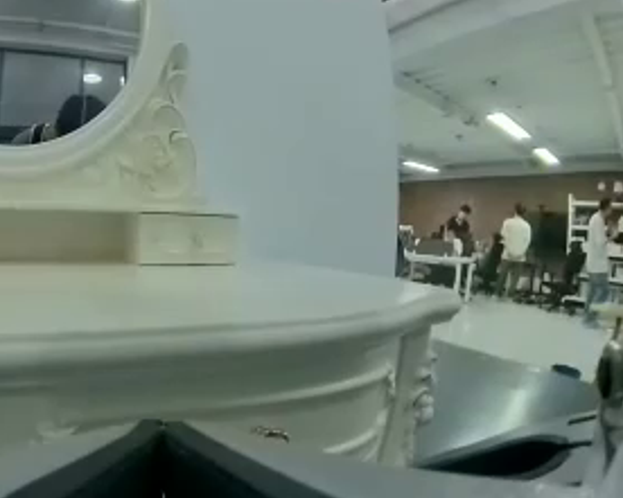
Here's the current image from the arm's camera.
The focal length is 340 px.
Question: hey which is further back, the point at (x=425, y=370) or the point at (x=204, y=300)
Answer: The point at (x=425, y=370)

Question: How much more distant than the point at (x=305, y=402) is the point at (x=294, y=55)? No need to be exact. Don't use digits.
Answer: Fifty-five centimetres

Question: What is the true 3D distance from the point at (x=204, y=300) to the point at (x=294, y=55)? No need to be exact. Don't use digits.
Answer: Seventy-five centimetres

